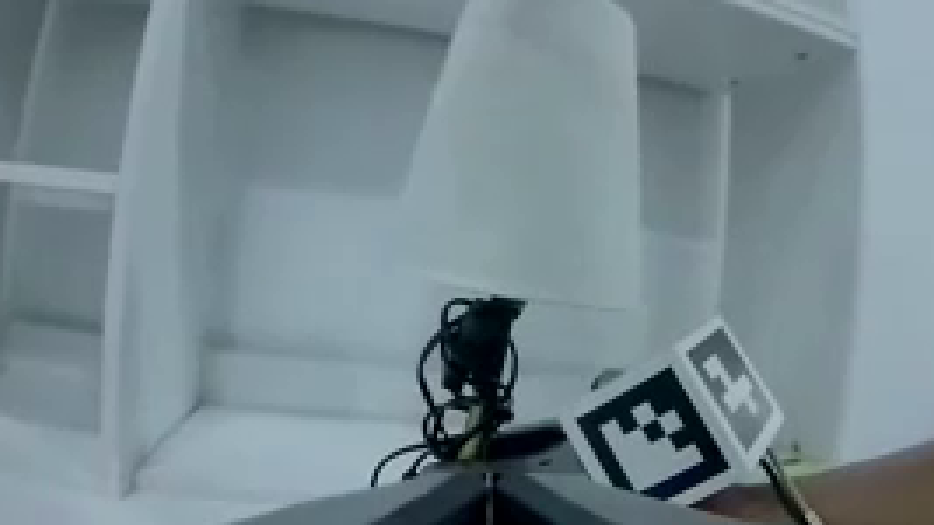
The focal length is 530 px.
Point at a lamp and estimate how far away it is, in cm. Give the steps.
Pixel: (533, 148)
Edge pixels: (400, 220), (638, 220)
Size in pixels = 638 - 400 = 238 px
True size ≈ 12.7 cm
Distance = focal length * true size / size in pixels = 530 * 12.7 / 238 = 28.3 cm
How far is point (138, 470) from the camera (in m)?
0.373
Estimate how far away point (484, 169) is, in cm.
25.9
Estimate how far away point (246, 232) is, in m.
0.598
